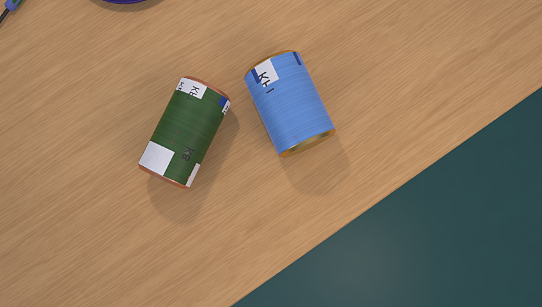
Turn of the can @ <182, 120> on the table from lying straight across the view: 65°
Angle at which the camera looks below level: 83°
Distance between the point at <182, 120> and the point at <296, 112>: 129 millimeters
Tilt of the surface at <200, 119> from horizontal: 29°
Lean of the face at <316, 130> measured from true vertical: 72°
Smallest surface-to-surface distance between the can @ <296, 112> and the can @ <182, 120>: 25 millimeters
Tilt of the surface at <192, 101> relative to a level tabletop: 0°
